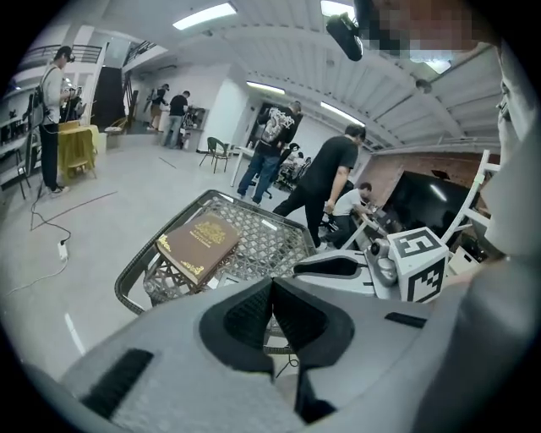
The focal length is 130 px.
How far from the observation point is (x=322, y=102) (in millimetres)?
2319

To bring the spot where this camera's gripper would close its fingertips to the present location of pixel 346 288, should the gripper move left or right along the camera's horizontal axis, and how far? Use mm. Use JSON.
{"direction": "right", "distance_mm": 78}

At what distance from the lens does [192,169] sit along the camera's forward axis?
2245 mm

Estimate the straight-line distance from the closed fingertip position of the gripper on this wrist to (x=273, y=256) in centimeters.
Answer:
37.3

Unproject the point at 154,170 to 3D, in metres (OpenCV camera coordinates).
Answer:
(-1.958, -0.768, 1.661)

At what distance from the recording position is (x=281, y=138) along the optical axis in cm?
142.6

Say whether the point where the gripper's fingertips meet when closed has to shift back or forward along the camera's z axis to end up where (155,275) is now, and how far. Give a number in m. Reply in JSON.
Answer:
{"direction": "forward", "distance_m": 0.121}

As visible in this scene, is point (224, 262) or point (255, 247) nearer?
point (224, 262)

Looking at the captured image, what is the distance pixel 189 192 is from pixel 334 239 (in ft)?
7.853

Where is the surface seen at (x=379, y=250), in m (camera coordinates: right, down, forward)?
(0.150, 0.048, 0.139)

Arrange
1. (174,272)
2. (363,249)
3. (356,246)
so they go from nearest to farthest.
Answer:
(174,272)
(363,249)
(356,246)

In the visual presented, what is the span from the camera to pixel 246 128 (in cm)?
436.1

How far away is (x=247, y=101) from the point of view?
11.458 ft

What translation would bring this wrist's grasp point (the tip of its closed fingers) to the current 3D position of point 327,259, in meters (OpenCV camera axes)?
(0.081, 0.014, 0.070)

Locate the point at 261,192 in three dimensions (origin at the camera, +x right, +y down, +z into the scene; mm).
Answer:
(-118, -342, 1859)

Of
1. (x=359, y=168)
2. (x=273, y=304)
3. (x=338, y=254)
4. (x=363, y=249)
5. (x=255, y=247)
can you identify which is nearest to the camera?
(x=273, y=304)

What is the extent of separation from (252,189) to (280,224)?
198.3cm

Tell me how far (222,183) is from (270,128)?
132.9 centimetres

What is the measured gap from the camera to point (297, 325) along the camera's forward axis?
0.236 ft

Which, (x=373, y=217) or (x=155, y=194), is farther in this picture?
(x=373, y=217)

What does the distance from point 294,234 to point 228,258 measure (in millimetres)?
379

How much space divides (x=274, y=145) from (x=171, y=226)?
150.1 cm

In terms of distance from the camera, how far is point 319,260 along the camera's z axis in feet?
0.591

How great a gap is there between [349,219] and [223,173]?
8.792 feet

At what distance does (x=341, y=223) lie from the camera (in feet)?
6.484

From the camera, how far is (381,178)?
2.639 metres

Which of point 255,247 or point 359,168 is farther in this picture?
point 359,168
